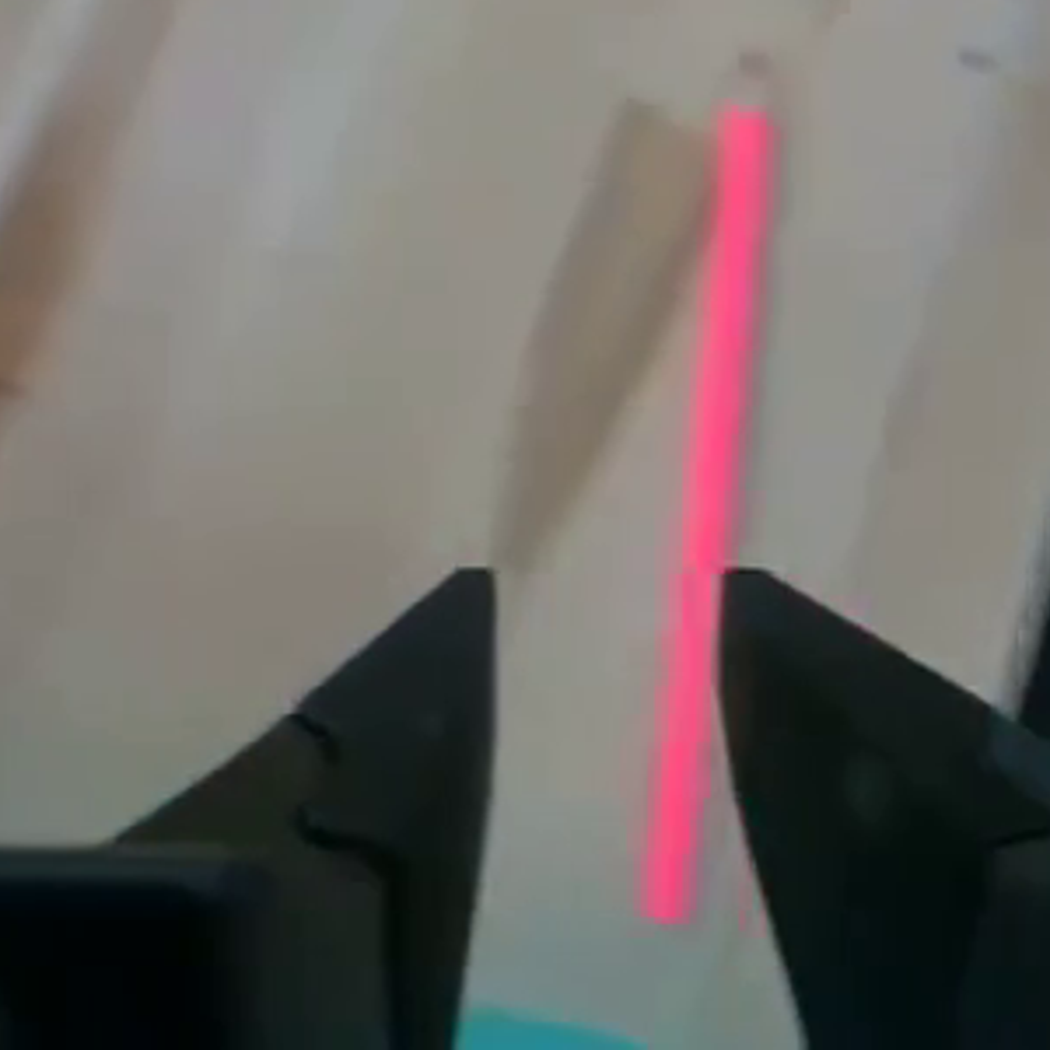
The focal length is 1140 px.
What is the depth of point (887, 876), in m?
0.069
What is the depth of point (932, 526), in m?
0.247
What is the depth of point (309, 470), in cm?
20.3
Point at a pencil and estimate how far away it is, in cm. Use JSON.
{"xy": [698, 491], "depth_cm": 22.9}
